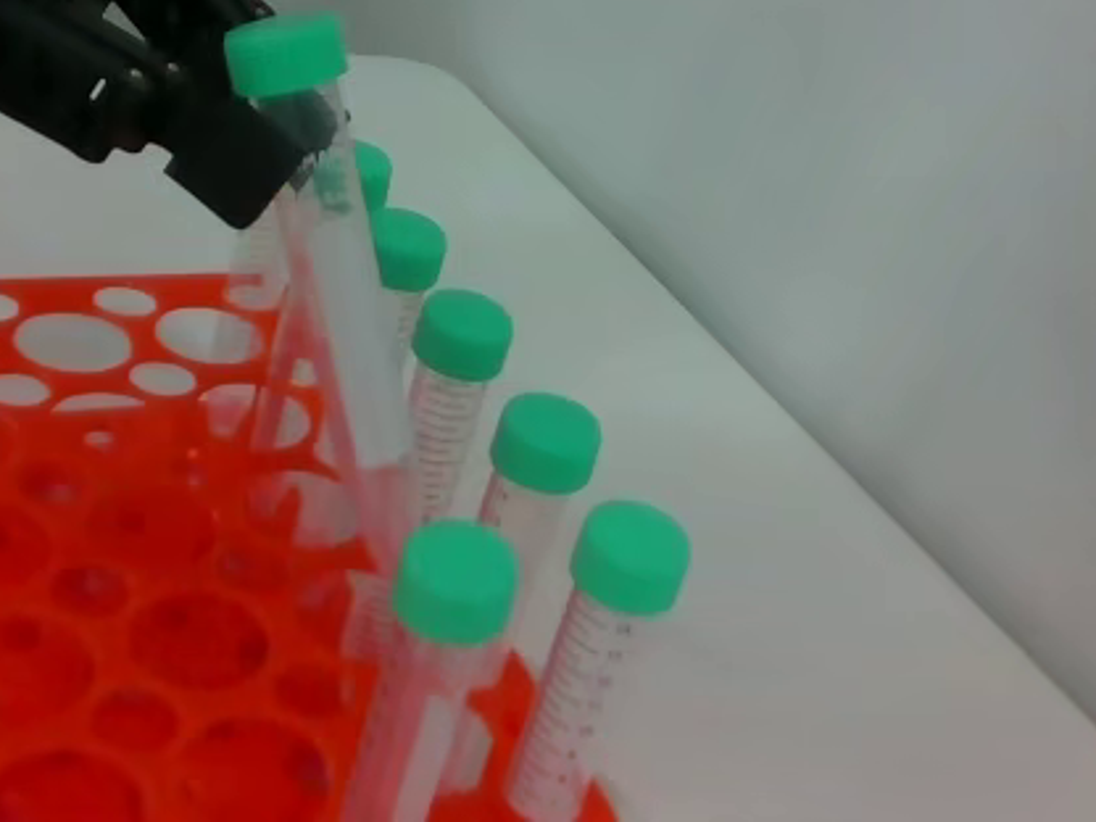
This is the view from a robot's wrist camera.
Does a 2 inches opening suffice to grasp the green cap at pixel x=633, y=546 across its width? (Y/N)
Y
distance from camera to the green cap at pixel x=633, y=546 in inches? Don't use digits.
Eleven inches
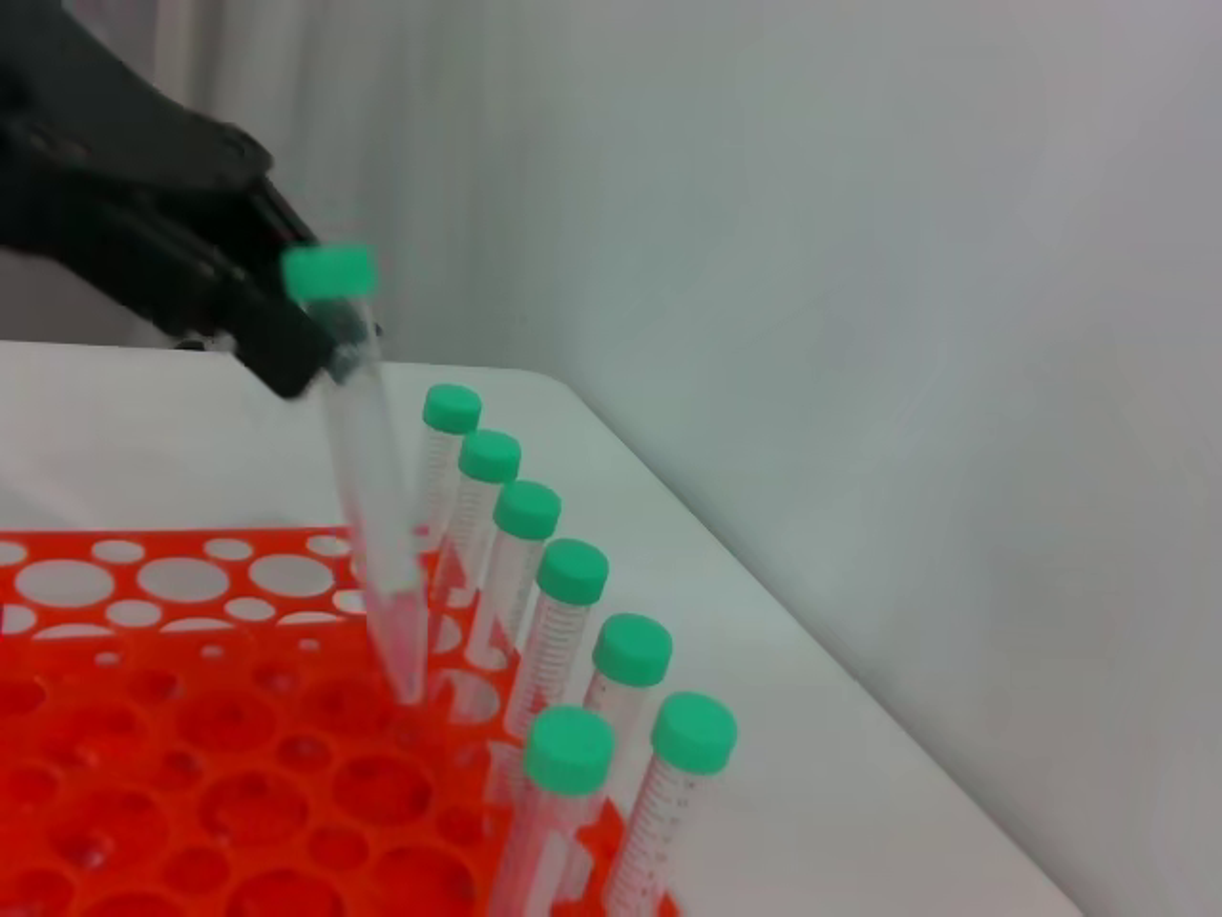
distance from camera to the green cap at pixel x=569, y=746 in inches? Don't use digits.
Ten inches
